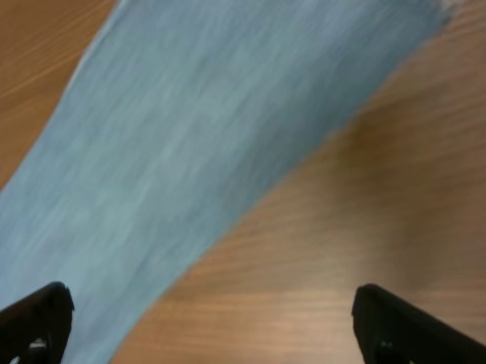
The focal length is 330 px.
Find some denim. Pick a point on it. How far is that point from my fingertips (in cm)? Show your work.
Where the fingertips would meet: at (211, 301), depth ≈ 9.5 cm
Denim: at (216, 86), depth ≈ 22.2 cm
Forward = object depth − fingertip depth = 22.2 − 9.5 = 12.7 cm
Right of the fingertips ≈ 0.3 cm
Down from the fingertips ≈ -9.9 cm
Straight-line distance = √(forward² + right² + down²) = √(12.7² + 0.3² + (-9.9)²) = 16.1 cm
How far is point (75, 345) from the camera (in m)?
0.354
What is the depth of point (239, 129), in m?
0.224
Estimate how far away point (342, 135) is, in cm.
20.1
